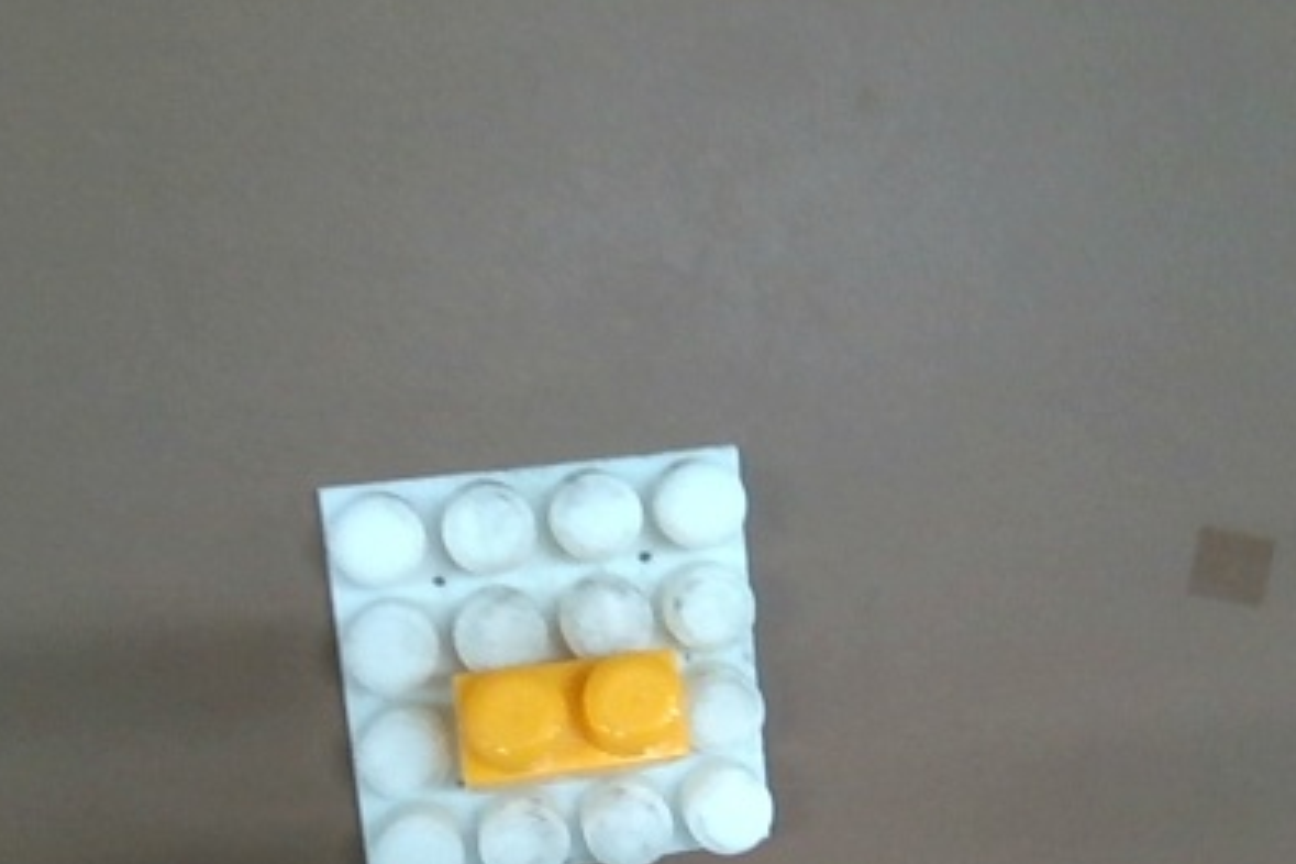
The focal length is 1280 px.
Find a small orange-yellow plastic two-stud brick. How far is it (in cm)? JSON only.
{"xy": [562, 717], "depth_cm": 33.7}
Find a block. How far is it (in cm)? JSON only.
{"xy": [555, 578], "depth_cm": 38.8}
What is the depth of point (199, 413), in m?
0.375
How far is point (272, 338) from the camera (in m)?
0.376
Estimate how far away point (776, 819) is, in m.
0.419
